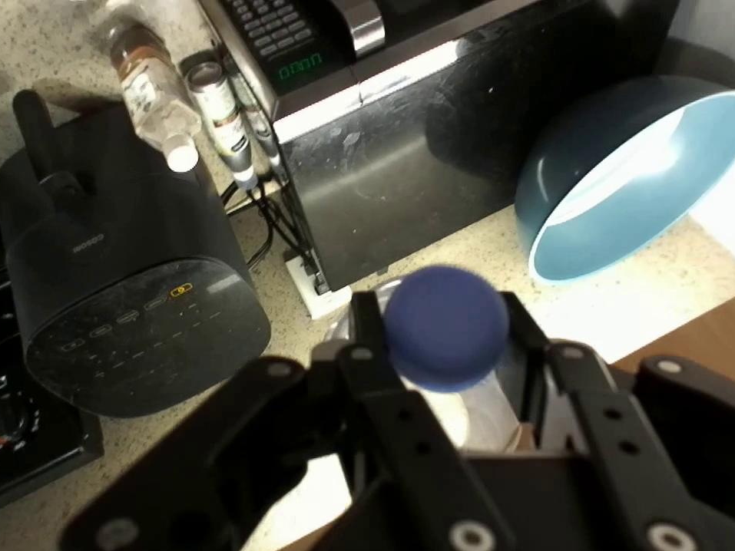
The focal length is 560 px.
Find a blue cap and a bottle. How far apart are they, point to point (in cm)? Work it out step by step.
Blue cap: at (446, 319), depth: about 14.2 cm
Bottle: at (167, 121), depth: about 59.1 cm
Difference in the image plane: about 26.9 cm
Depth difference = 59.1 - 14.2 = 44.9 cm
Total distance = sqrt(difference in the image plane^2 + depth difference^2) = sqrt(26.9^2 + 44.9^2) = 52.3 cm
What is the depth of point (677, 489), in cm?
7.7
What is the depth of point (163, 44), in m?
0.692
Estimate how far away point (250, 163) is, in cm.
86.6
